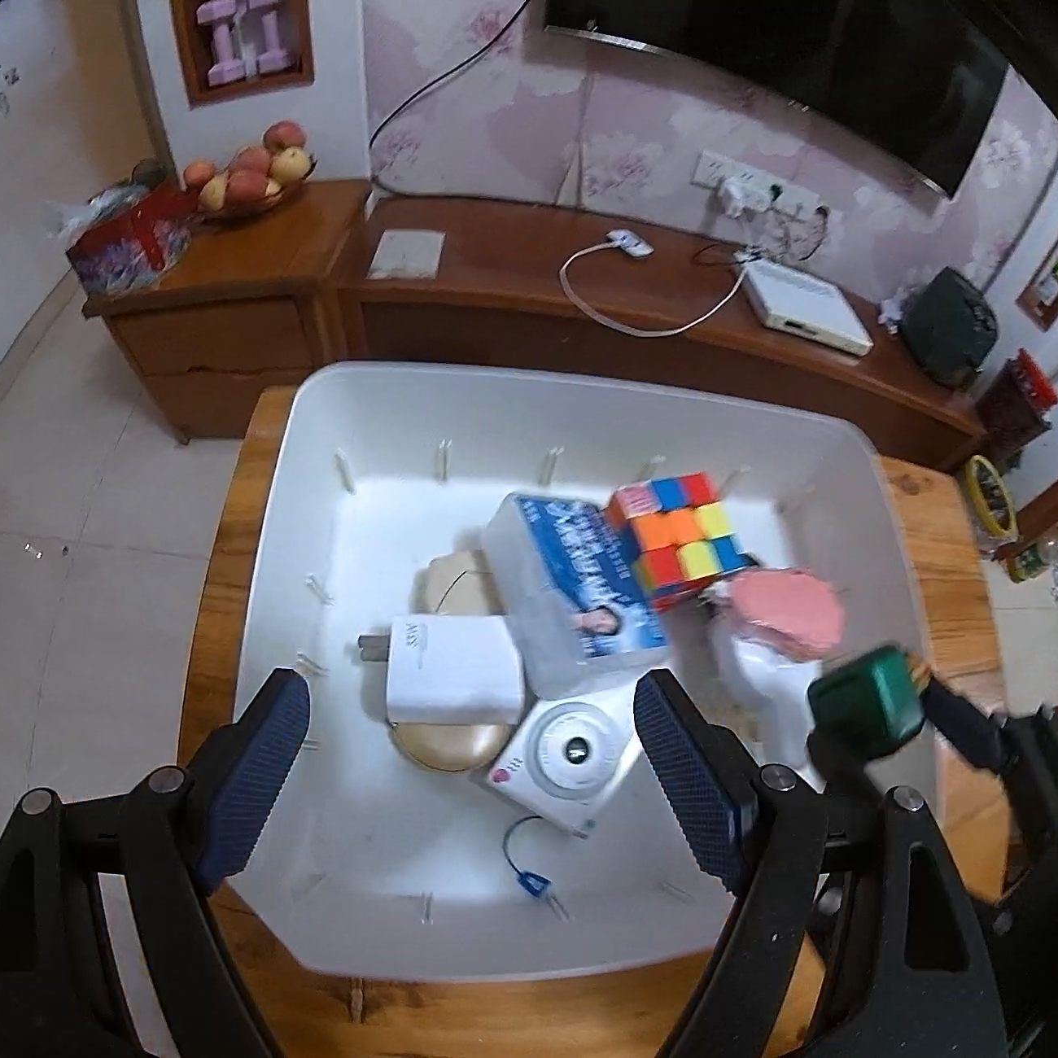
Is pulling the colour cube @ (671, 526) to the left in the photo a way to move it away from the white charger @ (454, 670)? No.
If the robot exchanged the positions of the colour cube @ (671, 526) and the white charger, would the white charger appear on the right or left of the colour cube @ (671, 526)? Right.
